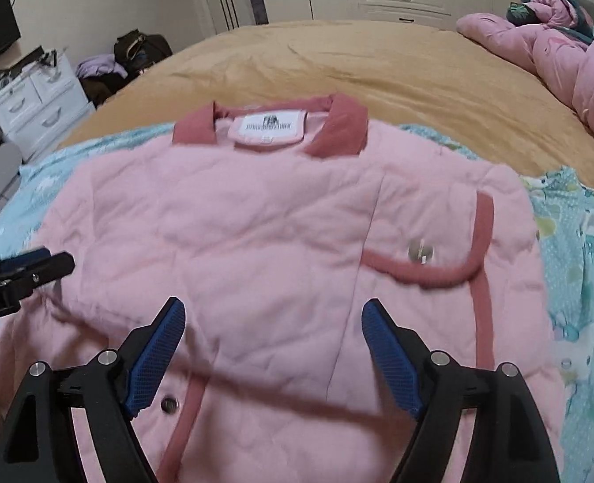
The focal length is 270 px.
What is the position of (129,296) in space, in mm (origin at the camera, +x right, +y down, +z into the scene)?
(-96, 33, 133)

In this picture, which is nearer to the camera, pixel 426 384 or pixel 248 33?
pixel 426 384

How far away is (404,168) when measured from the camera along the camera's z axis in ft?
0.64

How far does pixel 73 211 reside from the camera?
20.7 centimetres

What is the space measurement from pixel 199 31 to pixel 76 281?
3.30 m

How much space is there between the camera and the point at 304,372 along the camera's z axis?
11.7cm

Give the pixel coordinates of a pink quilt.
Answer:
(575, 61)

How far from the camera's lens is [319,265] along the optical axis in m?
0.14

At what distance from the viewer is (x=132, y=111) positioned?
510 millimetres

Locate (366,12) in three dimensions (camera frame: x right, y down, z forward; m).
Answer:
(0.619, -1.828, 1.549)

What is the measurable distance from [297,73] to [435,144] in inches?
13.98

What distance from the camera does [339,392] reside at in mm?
113

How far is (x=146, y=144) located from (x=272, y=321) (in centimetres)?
32.2

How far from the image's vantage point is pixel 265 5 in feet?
5.38

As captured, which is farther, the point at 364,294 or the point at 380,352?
the point at 364,294

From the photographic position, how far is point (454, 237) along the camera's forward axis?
134 millimetres

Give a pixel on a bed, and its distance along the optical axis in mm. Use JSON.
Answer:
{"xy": [320, 70], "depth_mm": 482}

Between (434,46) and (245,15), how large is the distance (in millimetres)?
2219

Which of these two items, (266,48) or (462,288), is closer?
(462,288)
